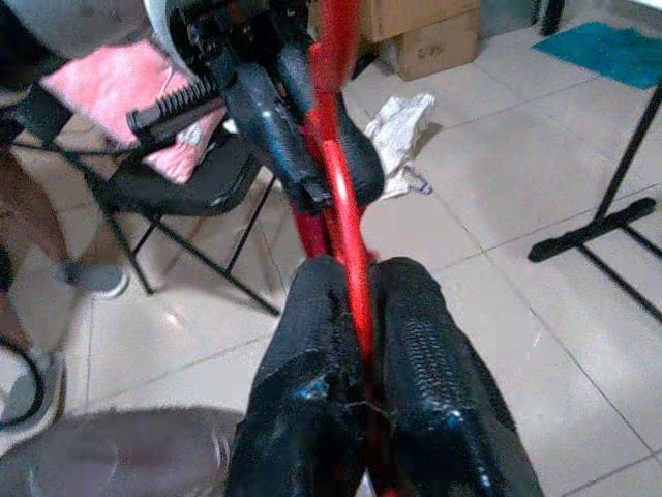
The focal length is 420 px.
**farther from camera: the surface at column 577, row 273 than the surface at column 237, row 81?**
Yep

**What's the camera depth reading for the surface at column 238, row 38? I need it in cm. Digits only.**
14.7

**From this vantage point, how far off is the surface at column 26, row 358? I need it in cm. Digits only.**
111.3

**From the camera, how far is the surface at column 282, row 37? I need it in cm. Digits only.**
14.4

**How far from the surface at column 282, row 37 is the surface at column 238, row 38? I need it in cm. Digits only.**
1.7

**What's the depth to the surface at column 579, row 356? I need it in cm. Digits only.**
88.9

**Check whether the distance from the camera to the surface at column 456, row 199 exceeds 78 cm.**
Yep

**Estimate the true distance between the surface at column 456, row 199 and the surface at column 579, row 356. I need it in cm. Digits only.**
52.6

